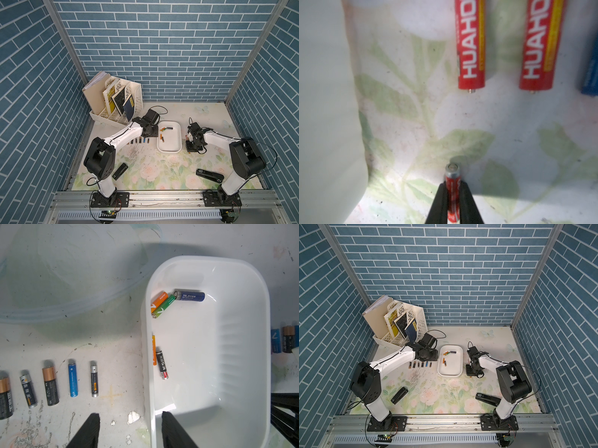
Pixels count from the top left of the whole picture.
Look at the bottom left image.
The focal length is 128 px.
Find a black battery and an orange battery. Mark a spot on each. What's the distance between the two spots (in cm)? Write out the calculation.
Black battery: at (162, 364), depth: about 19.5 cm
Orange battery: at (159, 300), depth: about 19.2 cm
Offset across the image: about 9.1 cm
Depth offset = 19.5 - 19.2 = 0.3 cm
Straight-line distance = sqrt(offset across the image^2 + depth offset^2) = sqrt(9.1^2 + 0.3^2) = 9.1 cm
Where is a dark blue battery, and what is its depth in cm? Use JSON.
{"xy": [188, 295], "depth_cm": 19.8}
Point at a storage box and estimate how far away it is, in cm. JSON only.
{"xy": [229, 348], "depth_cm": 21.5}
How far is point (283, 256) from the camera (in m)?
0.243
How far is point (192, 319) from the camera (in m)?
0.210
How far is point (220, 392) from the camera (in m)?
0.223
